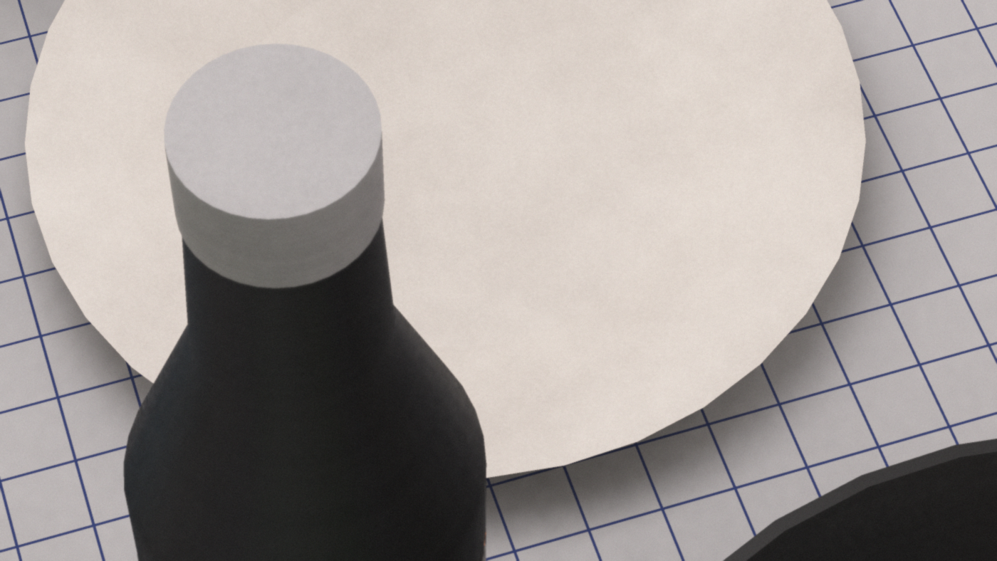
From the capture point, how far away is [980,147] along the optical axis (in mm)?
674

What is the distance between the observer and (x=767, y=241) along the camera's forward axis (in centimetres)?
64.2

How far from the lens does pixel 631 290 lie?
64.4cm

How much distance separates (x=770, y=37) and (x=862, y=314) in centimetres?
7.3

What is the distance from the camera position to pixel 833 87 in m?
0.662

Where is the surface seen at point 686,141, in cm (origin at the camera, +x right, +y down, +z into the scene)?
(4.4, -3.3, 66.8)

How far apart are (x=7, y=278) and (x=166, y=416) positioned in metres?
0.218

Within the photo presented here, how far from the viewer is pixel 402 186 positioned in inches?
26.03

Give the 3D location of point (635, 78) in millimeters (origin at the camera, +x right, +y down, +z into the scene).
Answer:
(33, -49, 679)

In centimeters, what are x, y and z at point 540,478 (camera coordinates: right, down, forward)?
(0.9, 4.4, 62.3)

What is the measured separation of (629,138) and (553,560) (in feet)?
0.368

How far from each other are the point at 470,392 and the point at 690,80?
0.104 meters

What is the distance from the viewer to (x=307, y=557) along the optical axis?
17.37 inches

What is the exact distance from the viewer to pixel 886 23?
2.278ft

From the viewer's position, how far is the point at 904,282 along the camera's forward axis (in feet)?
2.141

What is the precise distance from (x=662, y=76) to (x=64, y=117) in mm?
143

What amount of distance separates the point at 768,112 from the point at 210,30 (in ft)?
0.445

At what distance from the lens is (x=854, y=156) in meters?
0.649
